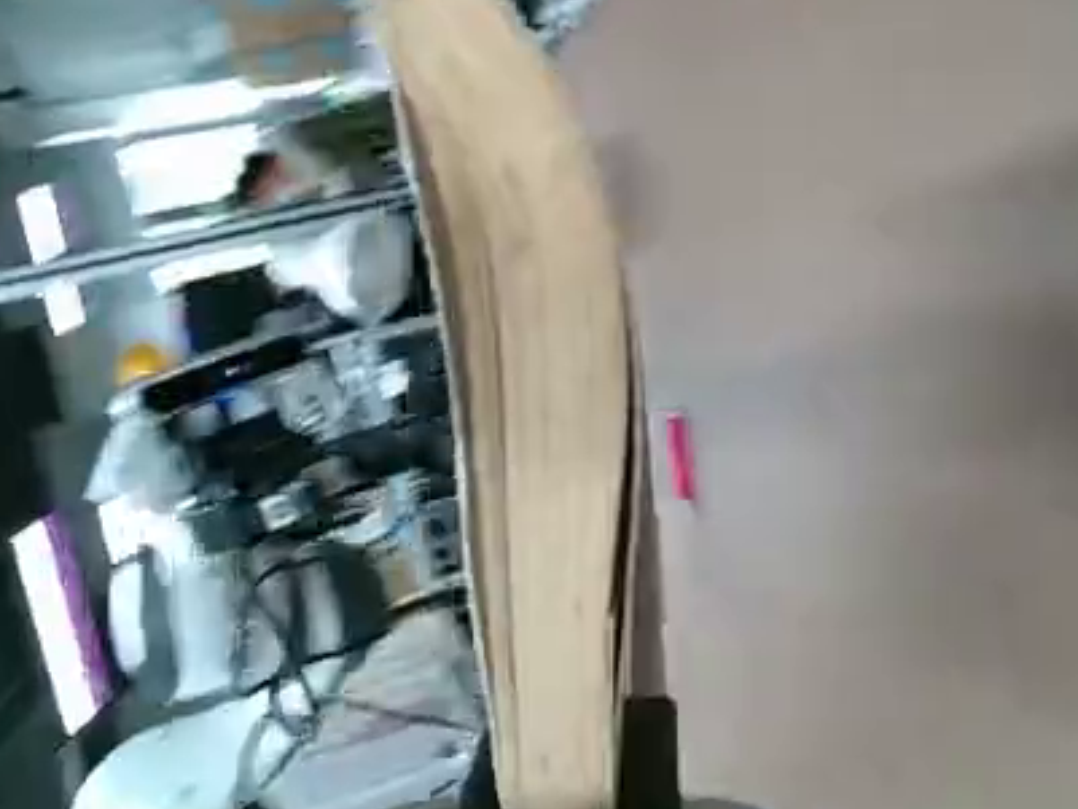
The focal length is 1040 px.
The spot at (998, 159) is 0.000 m above the table.
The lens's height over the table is 0.351 m.
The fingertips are 0.323 m off the table.
